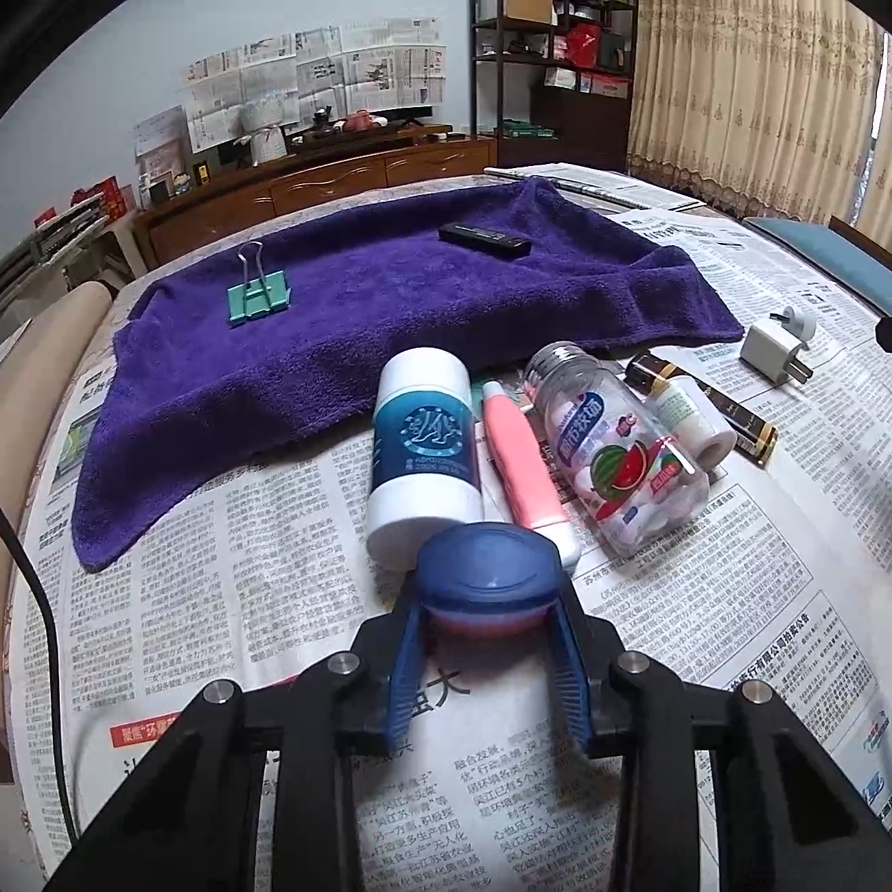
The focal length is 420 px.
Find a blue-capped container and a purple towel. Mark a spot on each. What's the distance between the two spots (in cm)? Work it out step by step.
Blue-capped container: pixel (486, 580), depth ≈ 9.6 cm
Purple towel: pixel (204, 394), depth ≈ 13.8 cm
Gap across the image ≈ 12.5 cm
Depth gap = 13.8 - 9.6 = 4.2 cm
Total distance = sqrt(gap across the image^2 + depth gap^2) = sqrt(12.5^2 + 4.2^2) = 13.2 cm
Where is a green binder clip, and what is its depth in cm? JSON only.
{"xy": [265, 296], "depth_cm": 23.2}
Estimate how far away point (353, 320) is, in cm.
22.1
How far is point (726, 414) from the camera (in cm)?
16.7
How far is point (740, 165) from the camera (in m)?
1.562
